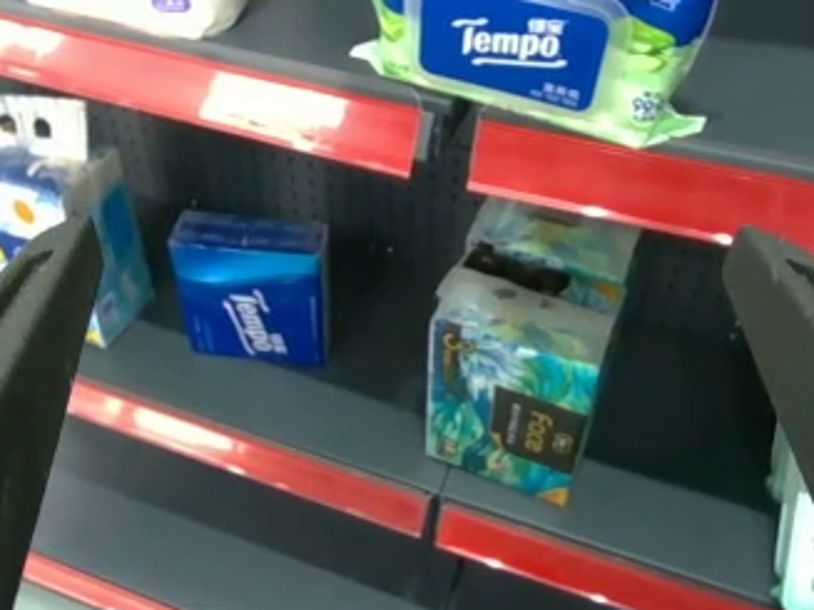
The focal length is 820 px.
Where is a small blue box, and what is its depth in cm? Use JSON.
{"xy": [247, 287], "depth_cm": 80.1}
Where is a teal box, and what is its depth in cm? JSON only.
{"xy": [523, 359], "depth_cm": 61.7}
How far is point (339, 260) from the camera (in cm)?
99.1
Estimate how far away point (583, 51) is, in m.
0.40
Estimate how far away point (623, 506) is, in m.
0.73
